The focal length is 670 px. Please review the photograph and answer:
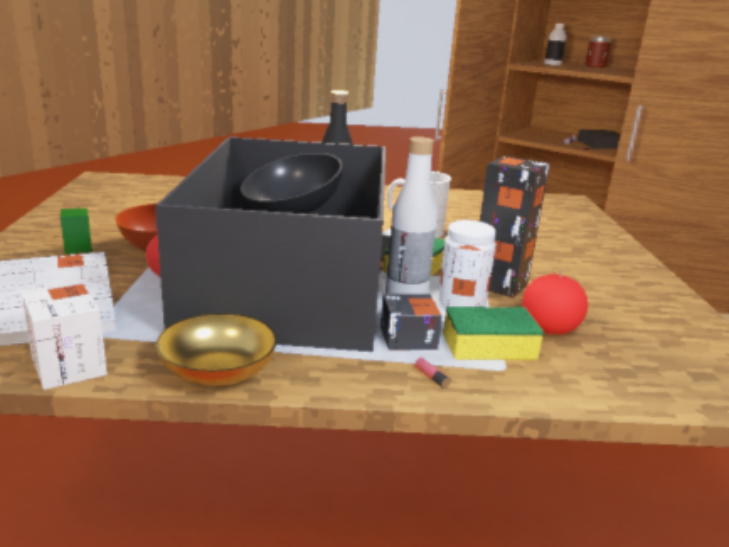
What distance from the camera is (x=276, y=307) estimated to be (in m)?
0.794

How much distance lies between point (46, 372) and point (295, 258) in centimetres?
29.6

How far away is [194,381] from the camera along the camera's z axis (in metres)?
0.690

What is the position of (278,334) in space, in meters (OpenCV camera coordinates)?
(-0.107, 0.075, 0.809)

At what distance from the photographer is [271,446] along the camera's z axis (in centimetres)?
157.0

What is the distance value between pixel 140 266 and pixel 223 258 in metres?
0.297

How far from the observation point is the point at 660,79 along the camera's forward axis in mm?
1995

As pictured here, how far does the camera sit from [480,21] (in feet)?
6.973

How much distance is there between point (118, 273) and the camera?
98.0 cm

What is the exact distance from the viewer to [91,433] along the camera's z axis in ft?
5.138

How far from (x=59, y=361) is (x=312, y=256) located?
29.7 cm

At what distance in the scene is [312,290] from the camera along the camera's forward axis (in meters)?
0.784

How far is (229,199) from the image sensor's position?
3.672ft

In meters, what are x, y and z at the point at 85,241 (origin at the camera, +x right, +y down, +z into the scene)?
(-0.445, -0.050, 1.035)

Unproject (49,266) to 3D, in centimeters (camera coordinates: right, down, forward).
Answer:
(-45.9, -1.0, 94.6)
